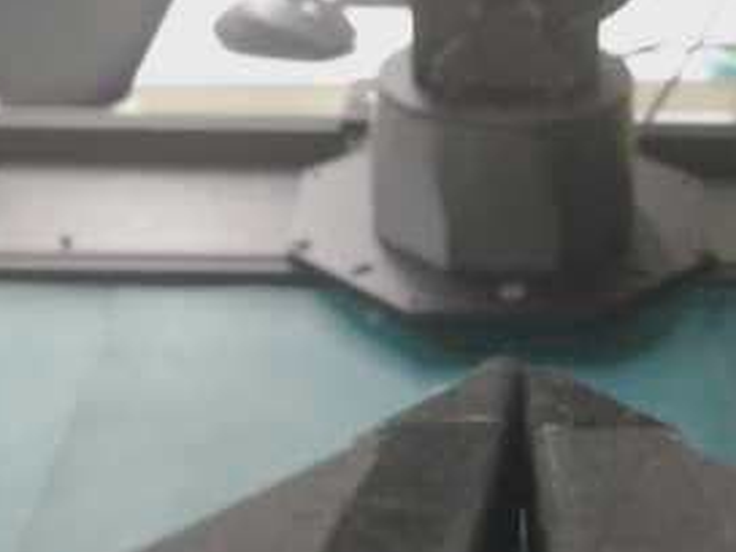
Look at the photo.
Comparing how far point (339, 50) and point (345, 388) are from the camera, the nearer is point (345, 388).
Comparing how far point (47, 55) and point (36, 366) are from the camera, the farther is point (47, 55).
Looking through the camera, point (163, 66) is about 1216 mm away.
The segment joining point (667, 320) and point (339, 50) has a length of 581 mm.
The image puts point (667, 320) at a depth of 697 mm.
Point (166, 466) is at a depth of 626 mm.
